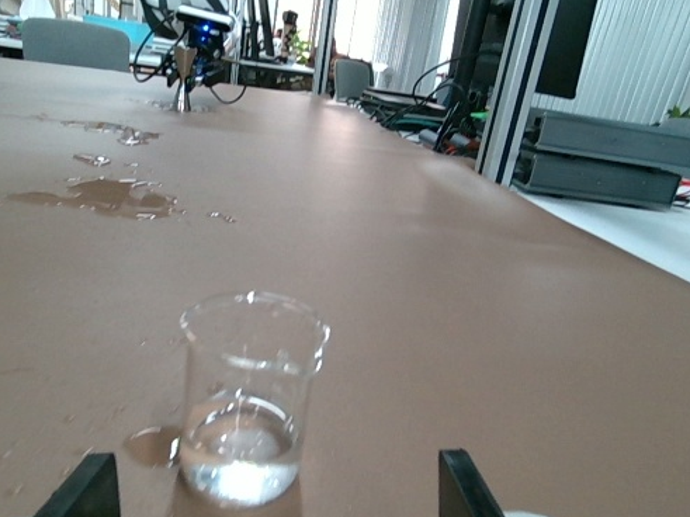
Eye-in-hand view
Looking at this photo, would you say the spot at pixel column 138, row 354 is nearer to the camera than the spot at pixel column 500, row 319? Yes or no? yes
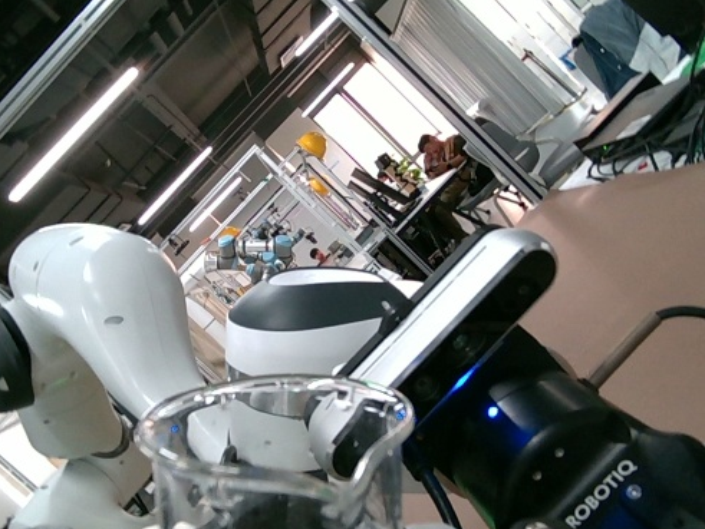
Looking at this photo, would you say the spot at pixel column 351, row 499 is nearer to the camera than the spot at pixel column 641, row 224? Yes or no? yes
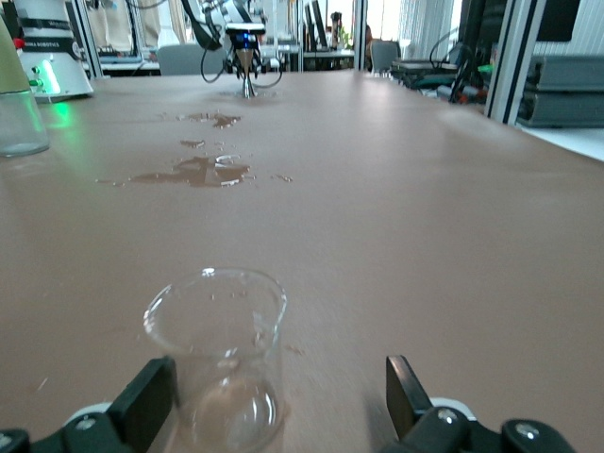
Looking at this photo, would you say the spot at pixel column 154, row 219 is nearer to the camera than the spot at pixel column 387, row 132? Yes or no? yes
